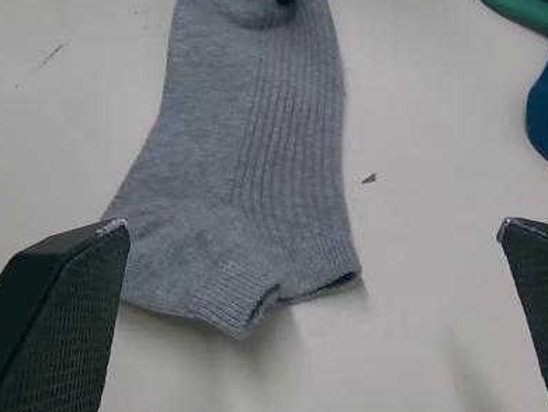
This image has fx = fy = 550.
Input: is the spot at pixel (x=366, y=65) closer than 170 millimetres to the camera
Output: nope
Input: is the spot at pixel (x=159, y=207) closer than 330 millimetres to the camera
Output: yep
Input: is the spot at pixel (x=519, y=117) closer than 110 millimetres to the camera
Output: nope
